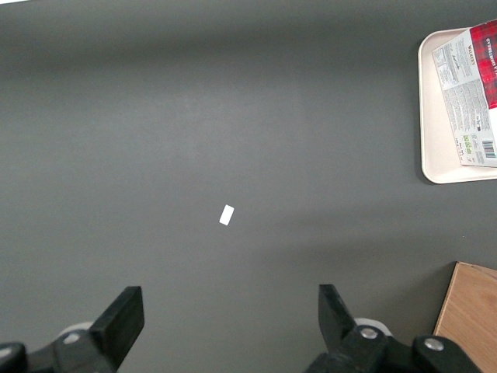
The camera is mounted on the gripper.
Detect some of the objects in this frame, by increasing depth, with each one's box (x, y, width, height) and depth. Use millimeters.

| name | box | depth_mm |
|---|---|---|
| red and white box | [433, 20, 64, 147] | 460 |
| wooden block | [434, 263, 63, 110] | 514 |
| white tray | [419, 29, 78, 154] | 541 |
| small white paper piece | [219, 205, 15, 20] | 569 |

